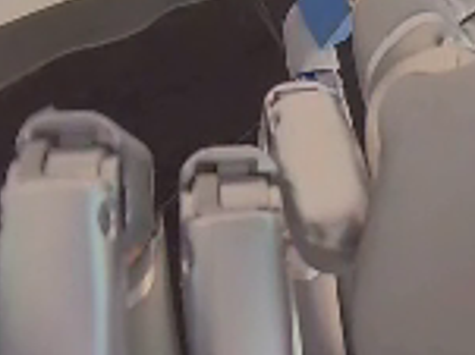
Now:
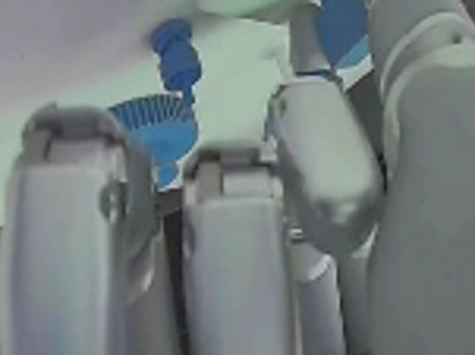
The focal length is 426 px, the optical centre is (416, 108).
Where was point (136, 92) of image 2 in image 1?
out of view
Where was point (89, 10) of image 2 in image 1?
out of view
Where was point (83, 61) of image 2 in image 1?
out of view
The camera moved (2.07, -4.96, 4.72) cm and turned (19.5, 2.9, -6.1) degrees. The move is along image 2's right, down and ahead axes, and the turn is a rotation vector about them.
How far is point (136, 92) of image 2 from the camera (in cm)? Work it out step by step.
Same point in image 1: out of view, so can't triangulate
Depth ≈ 14.2 cm
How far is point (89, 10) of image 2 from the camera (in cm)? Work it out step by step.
Same point in image 1: out of view, so can't triangulate
Depth ≈ 9.4 cm
